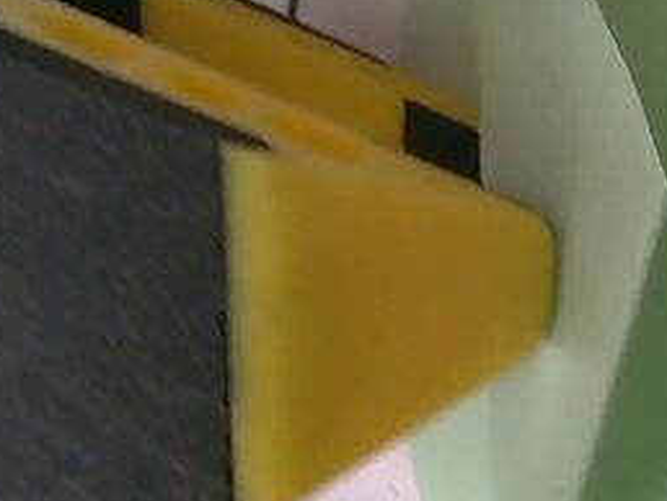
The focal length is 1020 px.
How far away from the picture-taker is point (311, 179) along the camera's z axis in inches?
3.47

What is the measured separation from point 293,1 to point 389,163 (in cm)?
10.7

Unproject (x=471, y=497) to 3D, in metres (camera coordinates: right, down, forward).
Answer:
(0.021, 0.037, 0.152)

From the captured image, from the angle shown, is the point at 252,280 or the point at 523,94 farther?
the point at 523,94

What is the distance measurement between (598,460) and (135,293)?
0.07 metres

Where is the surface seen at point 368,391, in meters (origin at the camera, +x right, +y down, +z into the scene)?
(0.003, 0.013, 0.097)

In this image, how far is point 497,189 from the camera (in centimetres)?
12.9

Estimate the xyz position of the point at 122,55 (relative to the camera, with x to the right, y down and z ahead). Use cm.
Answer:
(-2.0, -1.9, 10.3)

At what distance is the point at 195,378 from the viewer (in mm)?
91

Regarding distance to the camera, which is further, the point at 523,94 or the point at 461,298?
the point at 523,94

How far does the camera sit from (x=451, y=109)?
145mm

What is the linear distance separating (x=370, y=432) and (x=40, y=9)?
53 millimetres

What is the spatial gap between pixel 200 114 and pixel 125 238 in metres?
0.01

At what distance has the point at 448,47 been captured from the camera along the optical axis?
0.530 feet

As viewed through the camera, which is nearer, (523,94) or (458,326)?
(458,326)

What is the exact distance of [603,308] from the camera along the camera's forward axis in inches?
4.35

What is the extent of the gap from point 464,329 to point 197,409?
0.03 metres

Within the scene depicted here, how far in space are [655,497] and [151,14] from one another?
92mm

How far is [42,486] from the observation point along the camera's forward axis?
9.6cm

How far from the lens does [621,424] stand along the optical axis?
12.9cm

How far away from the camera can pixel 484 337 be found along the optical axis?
105 mm
